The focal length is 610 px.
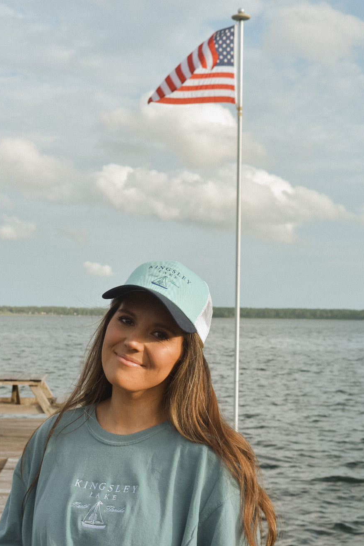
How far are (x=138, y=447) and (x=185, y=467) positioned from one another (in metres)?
0.13

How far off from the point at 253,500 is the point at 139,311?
0.56m

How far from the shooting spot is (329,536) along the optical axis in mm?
8982

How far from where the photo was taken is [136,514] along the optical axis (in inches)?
56.9

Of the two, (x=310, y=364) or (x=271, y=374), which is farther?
(x=310, y=364)

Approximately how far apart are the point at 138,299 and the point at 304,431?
1666 centimetres

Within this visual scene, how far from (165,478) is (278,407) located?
20688 mm

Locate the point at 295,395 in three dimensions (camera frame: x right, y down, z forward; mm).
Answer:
(4698, 5048, 25252)

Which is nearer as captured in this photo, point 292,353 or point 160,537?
point 160,537

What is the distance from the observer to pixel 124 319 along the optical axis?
5.46 ft

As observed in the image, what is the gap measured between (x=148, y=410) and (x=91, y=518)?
317 millimetres

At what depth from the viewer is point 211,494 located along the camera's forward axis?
4.80 feet

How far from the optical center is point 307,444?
15327 millimetres

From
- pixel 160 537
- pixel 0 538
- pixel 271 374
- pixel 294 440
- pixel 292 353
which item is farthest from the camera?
pixel 292 353

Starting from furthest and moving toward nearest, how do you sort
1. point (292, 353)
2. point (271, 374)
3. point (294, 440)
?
point (292, 353), point (271, 374), point (294, 440)

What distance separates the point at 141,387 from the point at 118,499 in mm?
287

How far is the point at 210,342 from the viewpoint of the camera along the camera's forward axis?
6151 centimetres

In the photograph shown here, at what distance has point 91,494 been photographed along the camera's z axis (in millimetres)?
1496

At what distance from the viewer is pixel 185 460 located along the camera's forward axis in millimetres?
1505

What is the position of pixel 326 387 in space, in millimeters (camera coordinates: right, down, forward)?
(6930, 5490, 29391)

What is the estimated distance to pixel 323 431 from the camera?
17.5 metres

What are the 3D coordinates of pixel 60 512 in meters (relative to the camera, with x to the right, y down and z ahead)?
(-0.30, 0.59, 1.50)

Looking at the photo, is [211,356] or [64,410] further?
[211,356]
